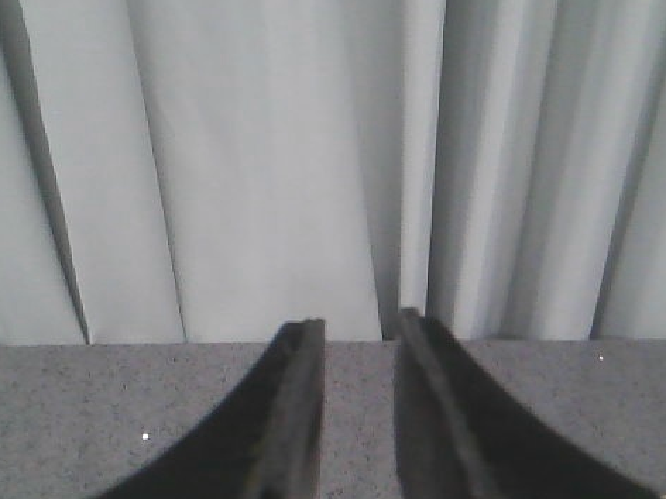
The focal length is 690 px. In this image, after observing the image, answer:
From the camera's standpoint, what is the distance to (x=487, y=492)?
0.070m

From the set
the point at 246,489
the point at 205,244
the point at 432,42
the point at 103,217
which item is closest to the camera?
the point at 246,489

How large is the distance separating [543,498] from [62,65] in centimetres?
53.6

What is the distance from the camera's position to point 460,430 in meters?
0.082

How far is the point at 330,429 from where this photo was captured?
0.588m

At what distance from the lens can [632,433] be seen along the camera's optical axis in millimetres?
590

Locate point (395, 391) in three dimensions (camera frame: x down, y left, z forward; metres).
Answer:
(0.024, -0.011, 0.121)

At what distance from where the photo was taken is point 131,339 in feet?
2.232

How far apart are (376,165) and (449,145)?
2.81 inches

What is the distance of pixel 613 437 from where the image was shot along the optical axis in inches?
23.10

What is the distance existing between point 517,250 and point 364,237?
174mm

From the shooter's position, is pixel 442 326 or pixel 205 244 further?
pixel 205 244

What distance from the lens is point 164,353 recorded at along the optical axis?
671mm

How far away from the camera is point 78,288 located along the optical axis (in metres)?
0.641

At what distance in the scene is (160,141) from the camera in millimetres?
596

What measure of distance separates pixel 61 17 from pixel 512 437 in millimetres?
518

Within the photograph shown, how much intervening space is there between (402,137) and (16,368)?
0.405 m

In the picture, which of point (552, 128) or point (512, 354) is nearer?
point (552, 128)

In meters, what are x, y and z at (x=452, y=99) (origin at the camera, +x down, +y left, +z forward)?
(-0.136, -0.108, 0.614)

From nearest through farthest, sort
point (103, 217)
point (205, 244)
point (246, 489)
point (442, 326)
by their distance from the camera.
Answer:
point (246, 489) < point (442, 326) < point (103, 217) < point (205, 244)

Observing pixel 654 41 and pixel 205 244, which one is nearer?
pixel 654 41

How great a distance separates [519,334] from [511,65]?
30.7 centimetres

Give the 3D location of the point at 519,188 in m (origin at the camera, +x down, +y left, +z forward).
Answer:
(-0.059, -0.182, 0.664)
